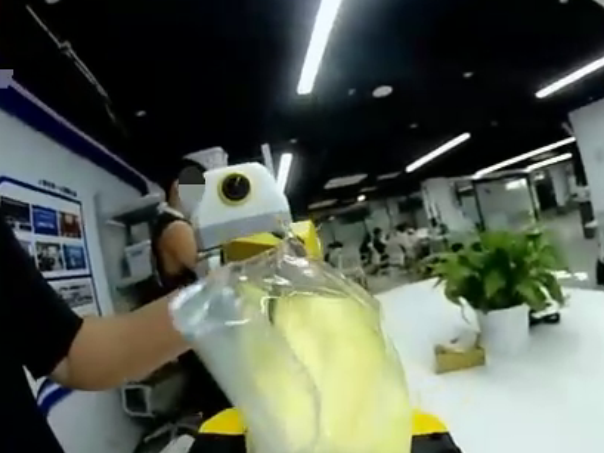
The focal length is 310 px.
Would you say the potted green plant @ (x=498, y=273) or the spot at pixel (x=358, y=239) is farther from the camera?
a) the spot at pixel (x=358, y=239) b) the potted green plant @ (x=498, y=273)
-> a) the spot at pixel (x=358, y=239)
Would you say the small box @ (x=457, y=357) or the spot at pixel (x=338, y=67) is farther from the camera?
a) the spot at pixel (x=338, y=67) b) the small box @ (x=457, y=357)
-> a) the spot at pixel (x=338, y=67)
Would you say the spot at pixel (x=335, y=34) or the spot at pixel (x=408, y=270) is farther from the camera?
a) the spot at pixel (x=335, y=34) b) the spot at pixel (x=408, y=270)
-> b) the spot at pixel (x=408, y=270)
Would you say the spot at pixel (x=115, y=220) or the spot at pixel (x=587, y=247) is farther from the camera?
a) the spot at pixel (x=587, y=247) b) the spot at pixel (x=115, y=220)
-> a) the spot at pixel (x=587, y=247)
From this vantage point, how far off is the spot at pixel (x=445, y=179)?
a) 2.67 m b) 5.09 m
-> b) 5.09 m
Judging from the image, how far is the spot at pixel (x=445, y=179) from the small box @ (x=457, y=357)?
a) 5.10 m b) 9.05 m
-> a) 5.10 m
